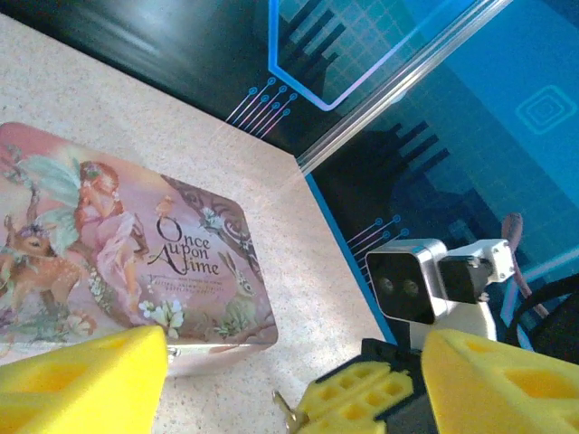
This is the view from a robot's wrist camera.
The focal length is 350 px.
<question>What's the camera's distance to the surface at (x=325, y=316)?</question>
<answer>About 23.3 inches</answer>
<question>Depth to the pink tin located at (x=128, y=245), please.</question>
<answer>About 10.9 inches</answer>
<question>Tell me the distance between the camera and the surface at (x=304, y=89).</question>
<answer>About 30.8 inches</answer>
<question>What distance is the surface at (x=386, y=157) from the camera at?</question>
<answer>About 33.4 inches</answer>
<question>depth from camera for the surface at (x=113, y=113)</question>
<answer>About 19.5 inches</answer>
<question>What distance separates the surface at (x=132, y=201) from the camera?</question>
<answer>About 12.1 inches</answer>
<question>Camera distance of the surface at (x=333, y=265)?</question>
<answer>About 28.6 inches</answer>
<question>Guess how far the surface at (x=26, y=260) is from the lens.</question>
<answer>About 8.5 inches</answer>
